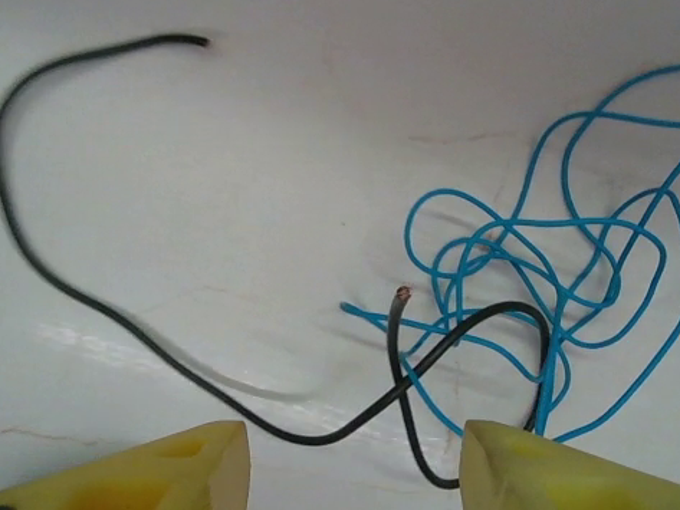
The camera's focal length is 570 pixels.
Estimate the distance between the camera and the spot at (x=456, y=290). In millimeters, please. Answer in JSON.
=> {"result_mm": 201}
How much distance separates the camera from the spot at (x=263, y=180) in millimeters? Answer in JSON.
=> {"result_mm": 199}
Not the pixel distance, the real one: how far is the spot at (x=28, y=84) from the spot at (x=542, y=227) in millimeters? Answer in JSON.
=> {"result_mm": 187}
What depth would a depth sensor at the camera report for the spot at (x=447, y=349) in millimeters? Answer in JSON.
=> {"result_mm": 186}
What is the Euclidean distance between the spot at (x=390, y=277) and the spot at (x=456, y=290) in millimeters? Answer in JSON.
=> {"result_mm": 24}
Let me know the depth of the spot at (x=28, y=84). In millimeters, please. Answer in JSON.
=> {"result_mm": 198}
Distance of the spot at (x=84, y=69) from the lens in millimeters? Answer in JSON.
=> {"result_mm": 196}
